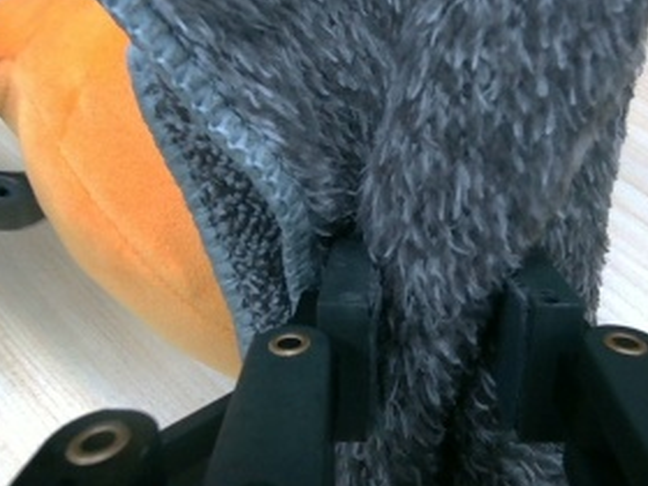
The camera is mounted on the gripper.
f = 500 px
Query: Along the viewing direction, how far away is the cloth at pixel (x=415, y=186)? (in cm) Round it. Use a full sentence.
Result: The cloth at pixel (x=415, y=186) appears at a camera distance of 8 cm.
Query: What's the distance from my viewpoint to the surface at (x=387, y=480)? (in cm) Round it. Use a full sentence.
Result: The surface at (x=387, y=480) appears at a camera distance of 9 cm.
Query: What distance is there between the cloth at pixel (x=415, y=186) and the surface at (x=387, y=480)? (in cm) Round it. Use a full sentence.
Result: A straight line from the cloth at pixel (x=415, y=186) to the surface at (x=387, y=480) would be 5 cm long.
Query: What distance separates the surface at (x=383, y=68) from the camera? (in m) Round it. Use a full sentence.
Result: The surface at (x=383, y=68) is at a depth of 0.09 m.
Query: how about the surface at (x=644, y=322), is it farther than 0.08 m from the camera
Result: yep
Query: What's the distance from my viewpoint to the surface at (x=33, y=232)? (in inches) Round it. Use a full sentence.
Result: In camera coordinates, the surface at (x=33, y=232) has a depth of 9 in.
